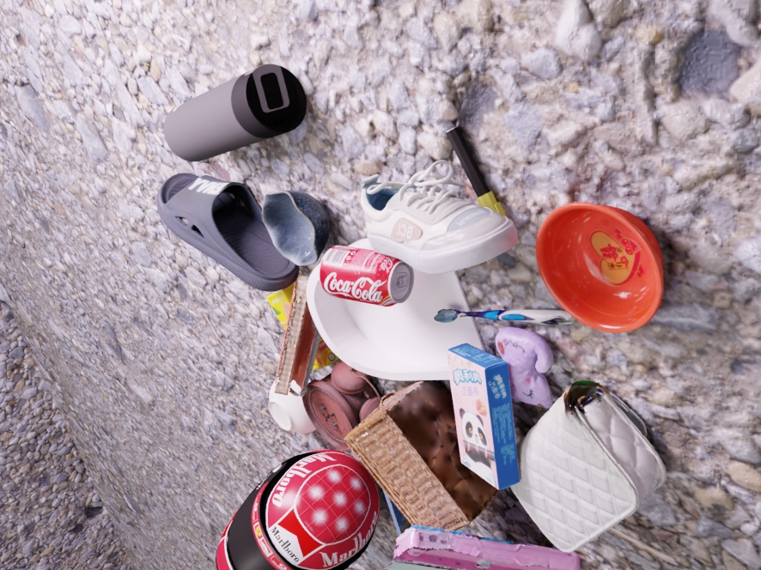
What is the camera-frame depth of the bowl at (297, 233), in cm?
104.7
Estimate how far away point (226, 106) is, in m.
0.98
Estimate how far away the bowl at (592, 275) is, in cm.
71.9
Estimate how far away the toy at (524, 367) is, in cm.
88.0
